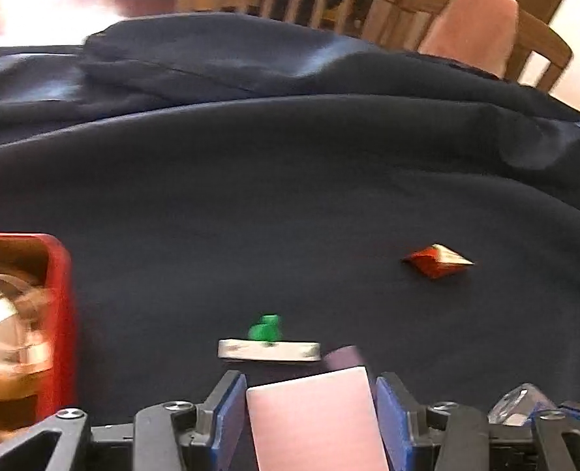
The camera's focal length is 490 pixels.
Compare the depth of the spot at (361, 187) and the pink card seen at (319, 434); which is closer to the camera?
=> The nearer one is the pink card seen at (319, 434).
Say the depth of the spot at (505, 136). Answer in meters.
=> Depth: 0.453 m.
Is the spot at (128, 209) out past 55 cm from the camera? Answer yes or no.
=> no
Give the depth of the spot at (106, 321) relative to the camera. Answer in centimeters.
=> Roughly 28.1 cm from the viewpoint.
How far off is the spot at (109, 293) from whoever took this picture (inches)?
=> The depth is 11.5 in.
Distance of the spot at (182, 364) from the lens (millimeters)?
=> It's 275 mm away.
